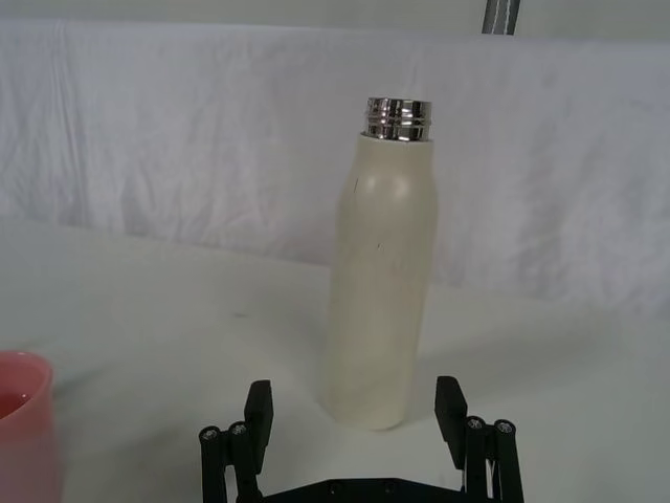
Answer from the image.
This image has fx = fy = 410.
nearer to lens (the spot at pixel 20,34 / the spot at pixel 558,343):
The spot at pixel 558,343.
front-most of the spot at pixel 194,371, the spot at pixel 247,179:
The spot at pixel 194,371.
the spot at pixel 46,72 distance to camera:
0.640 m.
the spot at pixel 187,335 to the spot at pixel 194,371 straight line:
0.060 m.
the spot at pixel 187,335 camera depth:
0.401 m.
